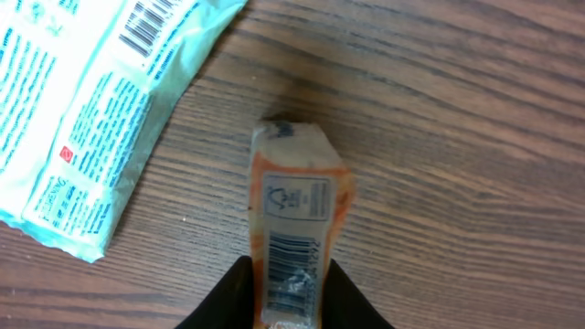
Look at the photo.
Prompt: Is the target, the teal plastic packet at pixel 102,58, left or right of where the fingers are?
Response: left

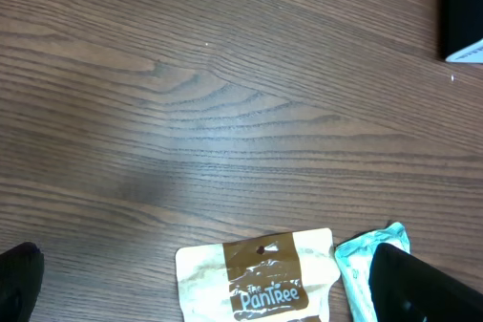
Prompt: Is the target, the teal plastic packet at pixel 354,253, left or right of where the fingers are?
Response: right

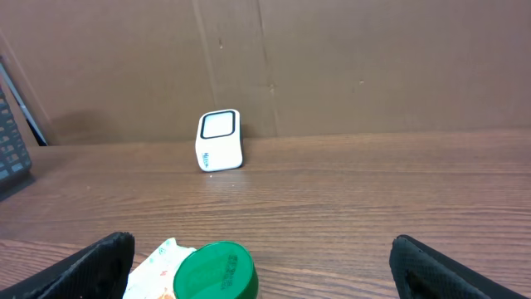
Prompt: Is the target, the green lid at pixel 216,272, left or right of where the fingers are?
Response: left

